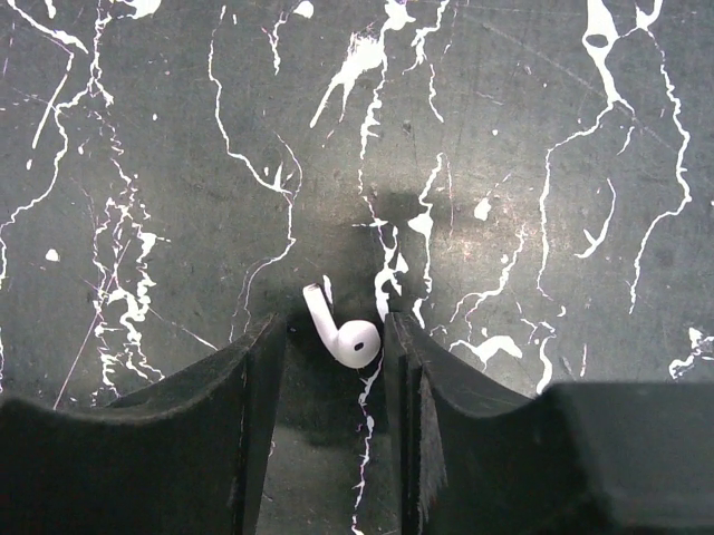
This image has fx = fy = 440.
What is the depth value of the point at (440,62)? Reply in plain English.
I'd estimate 14.6 cm.
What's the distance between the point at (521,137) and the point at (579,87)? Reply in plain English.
Around 2.5 cm, point to point.
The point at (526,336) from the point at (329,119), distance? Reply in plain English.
I'd say 10.0 cm.
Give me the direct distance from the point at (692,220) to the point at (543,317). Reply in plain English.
Around 5.8 cm.
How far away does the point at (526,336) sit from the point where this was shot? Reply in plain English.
That's 15.1 cm.
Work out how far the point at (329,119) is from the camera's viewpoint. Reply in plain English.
15.0 cm from the camera.
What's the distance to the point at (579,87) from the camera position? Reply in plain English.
I'd estimate 14.4 cm.
